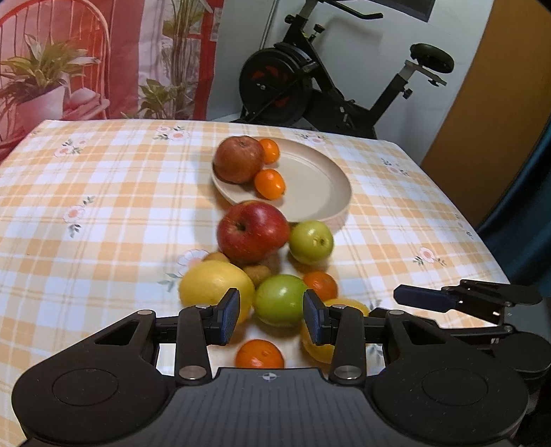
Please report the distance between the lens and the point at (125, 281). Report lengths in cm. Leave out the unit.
22
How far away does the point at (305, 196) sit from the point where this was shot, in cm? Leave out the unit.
36
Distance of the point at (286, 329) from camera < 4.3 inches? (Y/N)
N
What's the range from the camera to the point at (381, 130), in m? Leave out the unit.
1.37
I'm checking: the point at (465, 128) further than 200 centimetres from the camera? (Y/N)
N
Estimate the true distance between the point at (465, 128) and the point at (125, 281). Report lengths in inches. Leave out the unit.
37
